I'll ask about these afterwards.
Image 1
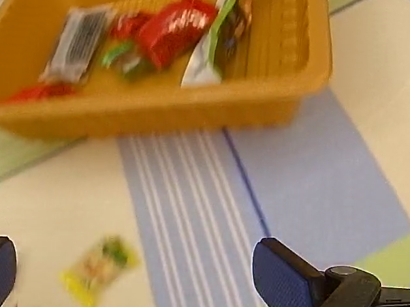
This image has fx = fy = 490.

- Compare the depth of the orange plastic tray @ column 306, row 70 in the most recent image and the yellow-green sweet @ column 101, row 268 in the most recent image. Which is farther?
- the yellow-green sweet
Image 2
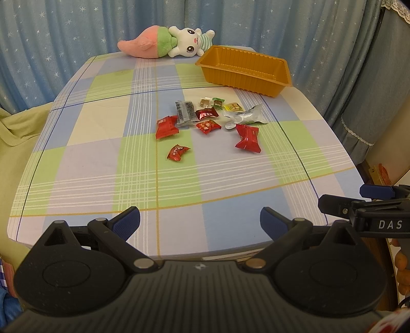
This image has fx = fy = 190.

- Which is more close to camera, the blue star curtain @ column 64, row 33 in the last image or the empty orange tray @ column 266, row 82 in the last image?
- the empty orange tray
